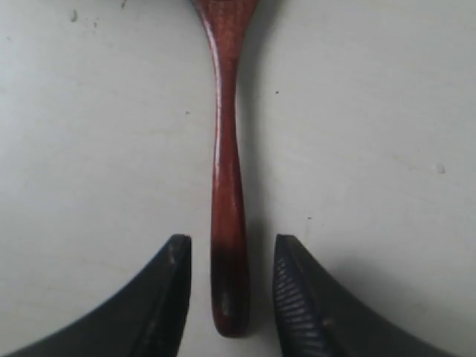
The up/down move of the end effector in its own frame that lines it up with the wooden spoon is 7.5 cm up.
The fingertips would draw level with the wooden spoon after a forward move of 5.2 cm.
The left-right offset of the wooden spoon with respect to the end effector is 0.3 cm to the left.
